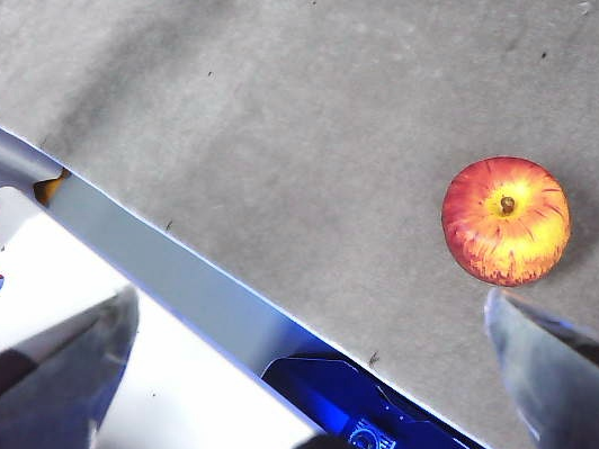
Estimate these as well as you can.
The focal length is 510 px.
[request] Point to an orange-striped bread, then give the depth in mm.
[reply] No orange-striped bread in view, so I can't say.
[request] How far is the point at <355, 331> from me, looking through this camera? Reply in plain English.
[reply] It's roughly 350 mm from the lens.
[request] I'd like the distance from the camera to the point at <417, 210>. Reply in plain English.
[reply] 361 mm or so.
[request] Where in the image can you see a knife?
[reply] I can't see the knife here.
